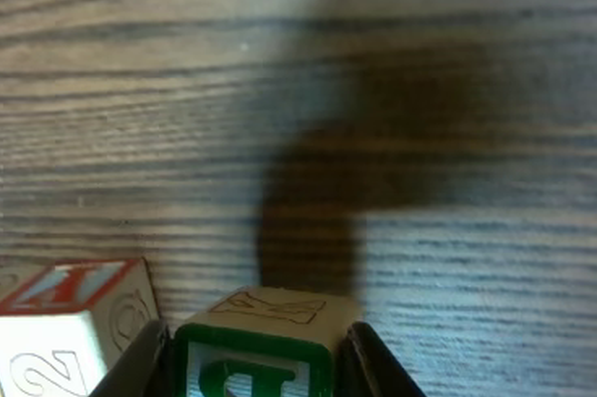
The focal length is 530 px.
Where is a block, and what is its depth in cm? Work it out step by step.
Pixel: (257, 347)
Edge pixels: (176, 370), (335, 370)
Size in the image = 335 - 176 = 159 px
True size ≈ 2.6 cm
Depth = focal length * true size / size in the image = 530 * 2.6 / 159 = 8.7 cm
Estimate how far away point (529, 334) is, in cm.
12.0
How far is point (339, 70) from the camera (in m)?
0.115
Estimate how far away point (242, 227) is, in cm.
13.2
